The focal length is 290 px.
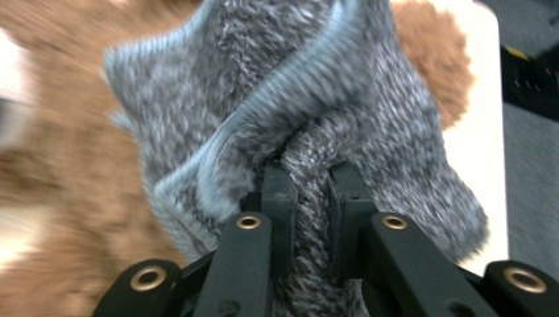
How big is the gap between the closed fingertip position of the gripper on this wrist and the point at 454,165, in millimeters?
189

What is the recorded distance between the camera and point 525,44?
139.0 cm

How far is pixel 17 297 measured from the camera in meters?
0.127

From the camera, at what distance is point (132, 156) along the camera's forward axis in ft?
0.485

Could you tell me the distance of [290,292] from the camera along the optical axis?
0.081 m

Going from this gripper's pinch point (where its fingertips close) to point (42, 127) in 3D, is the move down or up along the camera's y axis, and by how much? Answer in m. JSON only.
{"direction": "up", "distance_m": 0.021}

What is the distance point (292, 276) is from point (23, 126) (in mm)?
135

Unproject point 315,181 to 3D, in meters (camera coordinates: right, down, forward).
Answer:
(0.011, 0.007, 0.087)

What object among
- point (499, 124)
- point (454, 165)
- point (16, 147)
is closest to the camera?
point (16, 147)

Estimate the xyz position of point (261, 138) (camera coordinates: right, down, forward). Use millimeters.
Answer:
(-6, -6, 91)

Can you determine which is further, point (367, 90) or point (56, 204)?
point (56, 204)

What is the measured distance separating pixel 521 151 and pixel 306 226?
52.99 inches

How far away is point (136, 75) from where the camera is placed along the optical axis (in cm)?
10.1

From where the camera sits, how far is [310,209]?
3.33 inches

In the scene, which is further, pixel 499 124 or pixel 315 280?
pixel 499 124

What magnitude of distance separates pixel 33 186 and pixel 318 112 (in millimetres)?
141

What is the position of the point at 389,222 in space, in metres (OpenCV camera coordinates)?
(0.027, 0.016, 0.071)

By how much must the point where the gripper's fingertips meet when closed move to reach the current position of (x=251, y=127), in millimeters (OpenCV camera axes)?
(-17, -16, -23)

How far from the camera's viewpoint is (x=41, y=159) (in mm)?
132

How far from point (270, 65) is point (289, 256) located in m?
0.057

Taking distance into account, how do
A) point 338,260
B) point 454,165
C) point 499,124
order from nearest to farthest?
point 338,260 → point 454,165 → point 499,124

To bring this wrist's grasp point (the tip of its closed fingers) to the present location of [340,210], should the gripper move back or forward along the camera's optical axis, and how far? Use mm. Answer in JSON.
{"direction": "back", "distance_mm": 36}

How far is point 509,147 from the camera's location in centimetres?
107.5

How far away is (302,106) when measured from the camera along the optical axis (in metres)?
0.087

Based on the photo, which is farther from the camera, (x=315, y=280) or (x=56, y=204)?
(x=56, y=204)

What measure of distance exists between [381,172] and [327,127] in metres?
0.027

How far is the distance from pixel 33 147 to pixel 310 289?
13.7 cm
